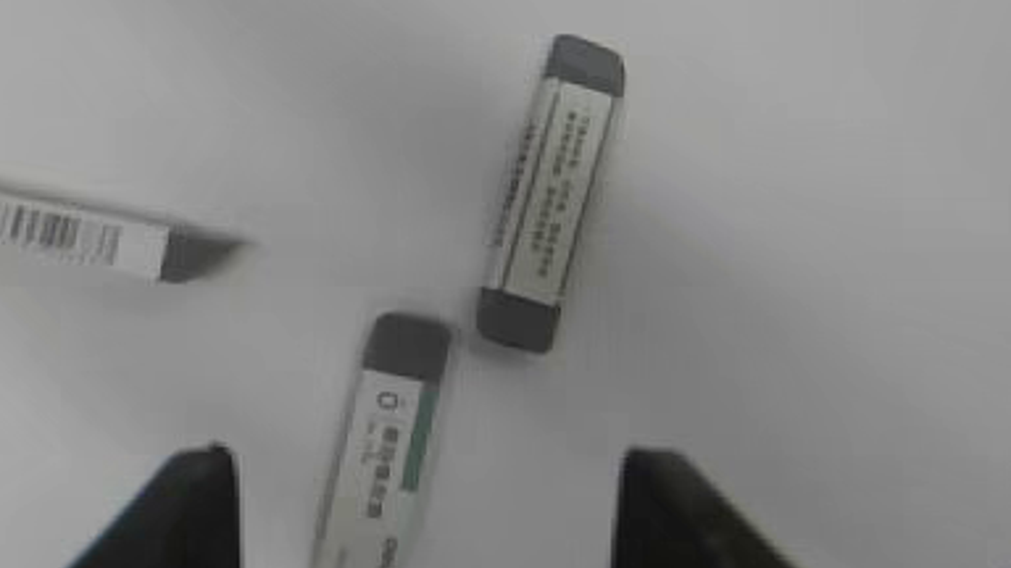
1. what depth is the grey-and-white eraser @ <583, 85> at
Tell me briefly.
About 26.4cm from the camera.
2. open gripper how much for the grey-and-white eraser @ <583, 85>? Answer in a sentence.
That'd be about 1.6cm.
